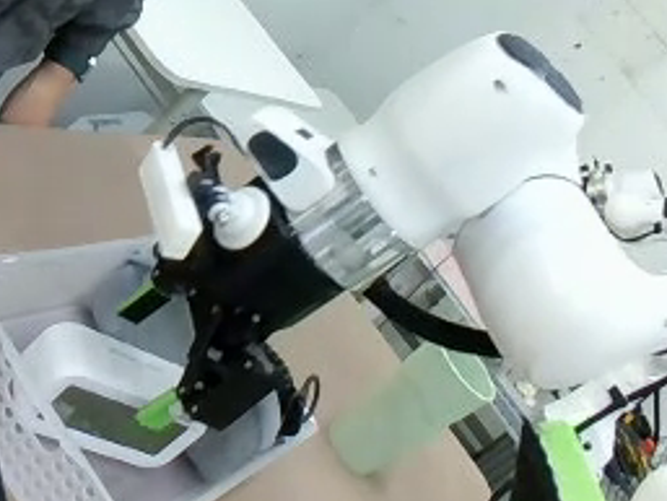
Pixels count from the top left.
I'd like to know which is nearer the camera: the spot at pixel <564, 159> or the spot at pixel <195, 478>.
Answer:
The spot at pixel <564, 159>
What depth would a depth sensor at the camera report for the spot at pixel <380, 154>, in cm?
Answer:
53.2 centimeters
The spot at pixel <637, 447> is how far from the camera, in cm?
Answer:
248.3 centimeters
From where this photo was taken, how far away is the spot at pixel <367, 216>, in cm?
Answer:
53.4 centimeters
